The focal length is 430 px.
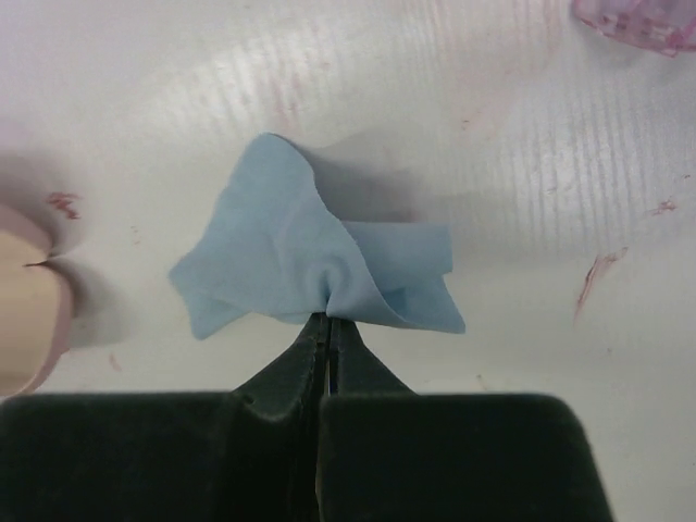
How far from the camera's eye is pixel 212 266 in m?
0.19

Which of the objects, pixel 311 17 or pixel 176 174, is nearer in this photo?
pixel 311 17

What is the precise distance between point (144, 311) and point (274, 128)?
11.9cm

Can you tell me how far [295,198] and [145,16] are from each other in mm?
85

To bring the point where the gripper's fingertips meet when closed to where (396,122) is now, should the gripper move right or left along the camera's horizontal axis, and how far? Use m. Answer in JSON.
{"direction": "right", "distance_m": 0.022}

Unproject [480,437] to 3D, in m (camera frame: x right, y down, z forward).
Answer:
(0.010, 0.013, 0.032)

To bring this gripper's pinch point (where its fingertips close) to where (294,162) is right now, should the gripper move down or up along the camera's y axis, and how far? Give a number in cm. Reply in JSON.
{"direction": "up", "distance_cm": 5.8}

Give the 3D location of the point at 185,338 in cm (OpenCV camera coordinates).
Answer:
(-8.4, 3.8, 21.6)

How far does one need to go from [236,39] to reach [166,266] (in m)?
0.10

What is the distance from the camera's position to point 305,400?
0.244ft

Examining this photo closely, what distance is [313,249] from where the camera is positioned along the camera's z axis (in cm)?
15.2

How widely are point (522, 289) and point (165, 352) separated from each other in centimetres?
17.8

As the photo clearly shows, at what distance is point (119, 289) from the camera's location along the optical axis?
0.692 ft

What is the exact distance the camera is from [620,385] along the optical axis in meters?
0.18

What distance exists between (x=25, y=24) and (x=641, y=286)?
256 millimetres

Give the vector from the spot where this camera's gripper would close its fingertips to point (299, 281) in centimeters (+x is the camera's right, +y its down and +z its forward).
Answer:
(-1.3, -1.3, 1.2)

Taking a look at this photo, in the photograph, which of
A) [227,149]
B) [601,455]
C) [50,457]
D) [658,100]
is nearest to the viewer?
[50,457]

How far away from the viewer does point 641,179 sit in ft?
0.48

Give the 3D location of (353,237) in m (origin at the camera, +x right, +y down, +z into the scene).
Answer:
(0.001, -0.009, 0.153)

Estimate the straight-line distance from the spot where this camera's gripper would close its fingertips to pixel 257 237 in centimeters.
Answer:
5.0

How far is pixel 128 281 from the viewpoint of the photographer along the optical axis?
20.7cm

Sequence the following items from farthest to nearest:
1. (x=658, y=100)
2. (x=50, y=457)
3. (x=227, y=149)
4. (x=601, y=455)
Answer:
(x=601, y=455)
(x=227, y=149)
(x=658, y=100)
(x=50, y=457)

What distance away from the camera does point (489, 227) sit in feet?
0.53

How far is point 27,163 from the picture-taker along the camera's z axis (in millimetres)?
189

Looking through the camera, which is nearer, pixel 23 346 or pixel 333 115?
pixel 333 115

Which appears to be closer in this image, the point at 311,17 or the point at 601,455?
the point at 311,17

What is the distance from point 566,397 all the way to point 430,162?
12.2cm
